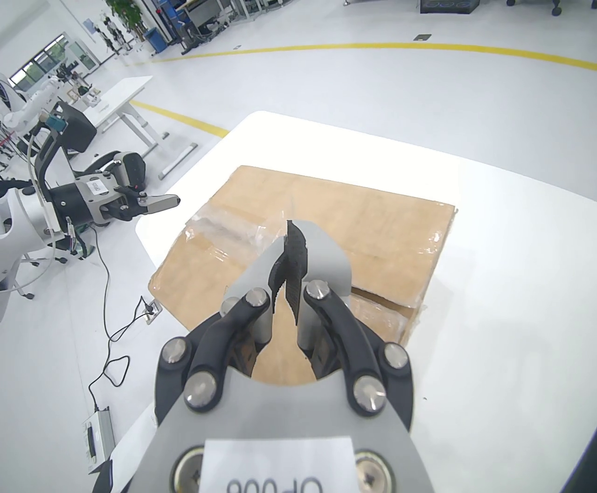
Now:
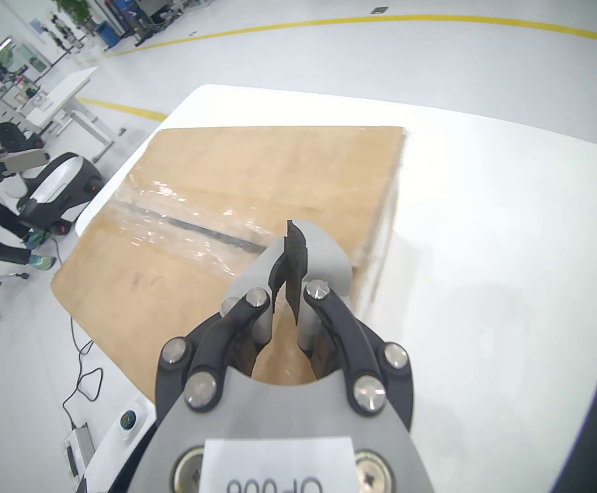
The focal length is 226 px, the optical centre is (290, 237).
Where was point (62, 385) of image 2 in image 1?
[89, 368]
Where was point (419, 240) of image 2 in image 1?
[451, 280]
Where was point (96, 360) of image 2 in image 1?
[125, 348]
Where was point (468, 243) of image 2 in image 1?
[495, 288]
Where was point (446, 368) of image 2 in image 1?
[467, 393]
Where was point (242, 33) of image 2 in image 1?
[284, 50]
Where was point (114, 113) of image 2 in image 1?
[159, 117]
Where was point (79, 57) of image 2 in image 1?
[127, 59]
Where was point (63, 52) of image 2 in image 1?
[112, 52]
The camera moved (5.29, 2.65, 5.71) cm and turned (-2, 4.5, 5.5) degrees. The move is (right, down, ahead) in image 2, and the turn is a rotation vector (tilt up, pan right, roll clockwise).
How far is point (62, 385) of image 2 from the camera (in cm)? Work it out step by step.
Same point in image 1: (89, 368)
Lens distortion: too large to triangulate
Depth ≈ 113.7 cm
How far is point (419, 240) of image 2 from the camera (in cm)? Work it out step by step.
Same point in image 1: (451, 280)
Lens distortion: too large to triangulate
Depth ≈ 28.0 cm
